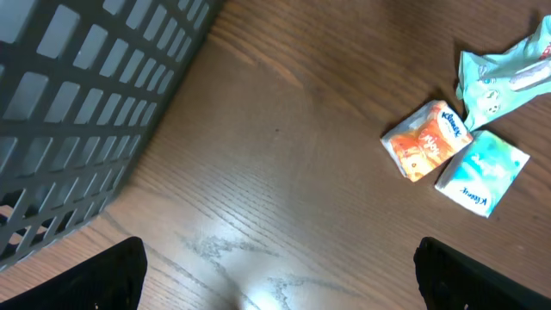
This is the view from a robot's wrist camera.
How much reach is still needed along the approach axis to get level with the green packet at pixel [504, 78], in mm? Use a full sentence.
Looking down the gripper's axis, the fingertips are behind the green packet at pixel [504, 78] by 197 mm.
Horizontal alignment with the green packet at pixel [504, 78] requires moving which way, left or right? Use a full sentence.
With the gripper as reference, the green packet at pixel [504, 78] sits to the right.
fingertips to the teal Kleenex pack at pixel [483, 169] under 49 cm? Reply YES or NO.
YES
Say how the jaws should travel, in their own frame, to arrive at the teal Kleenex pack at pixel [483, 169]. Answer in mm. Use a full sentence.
In the end effector's own frame, reaching the teal Kleenex pack at pixel [483, 169] takes a move of 203 mm right, 59 mm down and 168 mm forward.
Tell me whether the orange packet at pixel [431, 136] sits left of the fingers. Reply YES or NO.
NO
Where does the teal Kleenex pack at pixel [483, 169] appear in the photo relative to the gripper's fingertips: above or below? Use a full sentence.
The teal Kleenex pack at pixel [483, 169] appears above the gripper's fingertips in the photo.
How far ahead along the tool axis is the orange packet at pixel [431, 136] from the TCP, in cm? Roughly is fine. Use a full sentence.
Projected onto the approach axis, the distance from the fingertips to the orange packet at pixel [431, 136] comes to 18 cm.
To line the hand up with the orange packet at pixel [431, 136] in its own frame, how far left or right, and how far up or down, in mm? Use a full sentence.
Aligning the claw with the orange packet at pixel [431, 136] in the gripper's own frame takes 151 mm right and 30 mm down.
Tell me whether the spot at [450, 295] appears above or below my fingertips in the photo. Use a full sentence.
The spot at [450, 295] appears below the fingertips in the photo.
